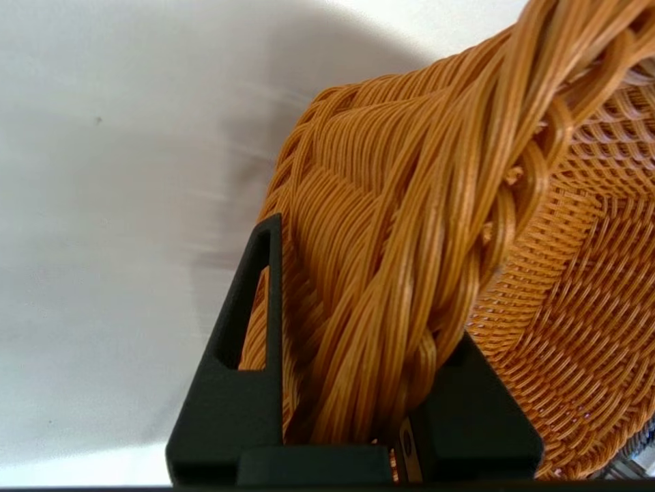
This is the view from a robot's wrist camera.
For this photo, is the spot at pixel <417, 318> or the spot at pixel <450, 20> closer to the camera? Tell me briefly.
The spot at pixel <417, 318>, by the look of it.
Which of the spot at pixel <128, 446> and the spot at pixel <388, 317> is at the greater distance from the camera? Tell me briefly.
The spot at pixel <128, 446>.
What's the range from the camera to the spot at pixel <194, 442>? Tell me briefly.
0.065m, roughly.
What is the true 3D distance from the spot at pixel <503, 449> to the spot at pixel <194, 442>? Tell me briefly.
Looks like 0.046m.
